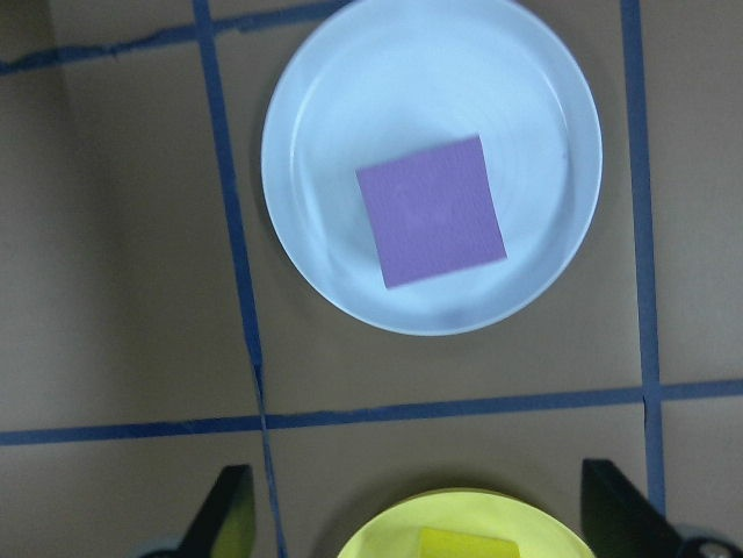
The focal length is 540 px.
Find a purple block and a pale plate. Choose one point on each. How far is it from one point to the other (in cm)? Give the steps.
Purple block: at (433, 210), depth ~ 31.4 cm
Pale plate: at (324, 105), depth ~ 31.6 cm
Offset in the image plane ~ 8.9 cm
Depth offset = 31.6 - 31.4 = 0.2 cm
Straight-line distance = sqrt(offset in the image plane**2 + depth offset**2) = sqrt(8.9**2 + 0.2**2) = 8.9 cm
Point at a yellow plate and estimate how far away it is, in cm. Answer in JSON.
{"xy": [524, 527], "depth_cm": 34.1}
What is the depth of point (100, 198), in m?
0.342
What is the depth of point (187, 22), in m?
0.321
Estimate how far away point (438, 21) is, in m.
0.302
